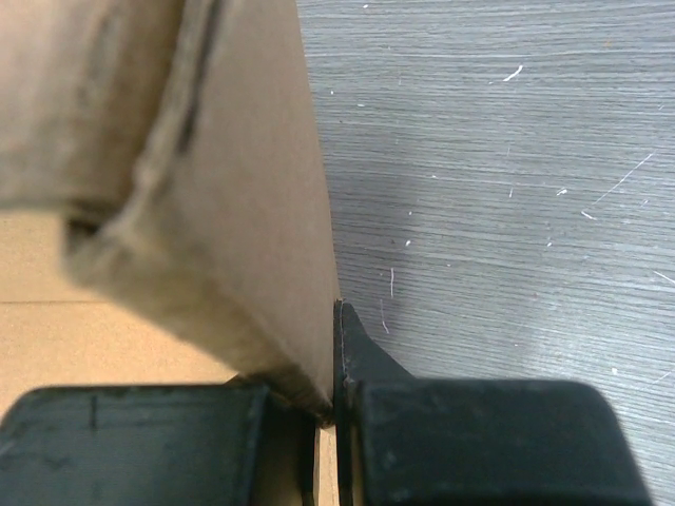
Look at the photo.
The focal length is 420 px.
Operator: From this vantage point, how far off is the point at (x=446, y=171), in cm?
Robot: 24.0 centimetres
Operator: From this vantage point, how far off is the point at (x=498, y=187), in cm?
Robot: 23.1 centimetres
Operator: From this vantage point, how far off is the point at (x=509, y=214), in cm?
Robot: 22.9 centimetres
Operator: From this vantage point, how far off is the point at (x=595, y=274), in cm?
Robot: 21.5 centimetres
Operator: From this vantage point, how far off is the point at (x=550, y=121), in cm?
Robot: 22.6 centimetres
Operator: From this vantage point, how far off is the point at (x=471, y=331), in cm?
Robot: 23.1 centimetres
